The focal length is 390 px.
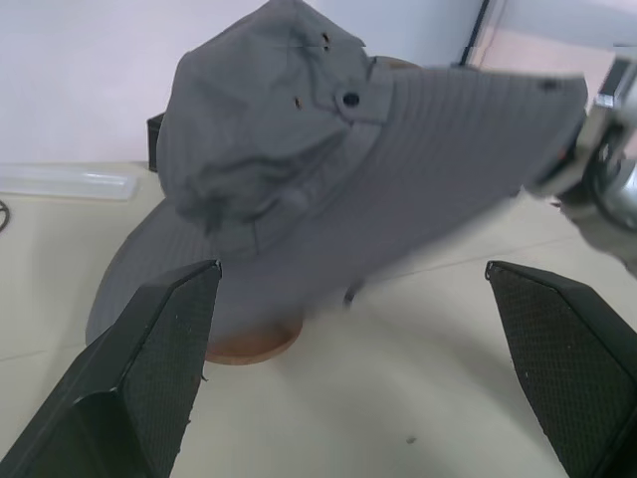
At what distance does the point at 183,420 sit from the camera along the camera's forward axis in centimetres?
7.8

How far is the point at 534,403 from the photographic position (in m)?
0.081

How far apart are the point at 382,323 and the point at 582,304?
367 mm

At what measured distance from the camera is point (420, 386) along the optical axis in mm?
370

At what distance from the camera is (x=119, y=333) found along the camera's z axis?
66 millimetres

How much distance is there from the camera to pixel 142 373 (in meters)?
0.063

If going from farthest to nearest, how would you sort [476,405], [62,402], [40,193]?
1. [40,193]
2. [476,405]
3. [62,402]

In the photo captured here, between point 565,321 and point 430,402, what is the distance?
317mm

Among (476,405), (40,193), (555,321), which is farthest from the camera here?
(40,193)

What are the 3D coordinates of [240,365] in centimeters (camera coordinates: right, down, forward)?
(-7.3, 11.6, 35.9)

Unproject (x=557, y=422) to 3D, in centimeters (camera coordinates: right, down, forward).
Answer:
(4.5, 3.5, 7.4)

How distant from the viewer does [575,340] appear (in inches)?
2.82

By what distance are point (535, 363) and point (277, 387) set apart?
29.8 centimetres

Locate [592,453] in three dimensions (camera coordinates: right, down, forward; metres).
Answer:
(0.046, 0.036, 0.065)

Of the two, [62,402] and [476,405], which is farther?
[476,405]

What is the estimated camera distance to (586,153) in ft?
0.800

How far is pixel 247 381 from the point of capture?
1.139ft

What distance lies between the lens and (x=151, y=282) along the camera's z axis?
8.2 centimetres

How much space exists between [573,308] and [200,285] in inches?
3.08

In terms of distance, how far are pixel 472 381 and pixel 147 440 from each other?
1.258 ft

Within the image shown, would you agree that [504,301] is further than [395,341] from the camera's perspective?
No

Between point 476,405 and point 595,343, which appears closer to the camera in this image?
point 595,343

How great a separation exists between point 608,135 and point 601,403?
0.232 m
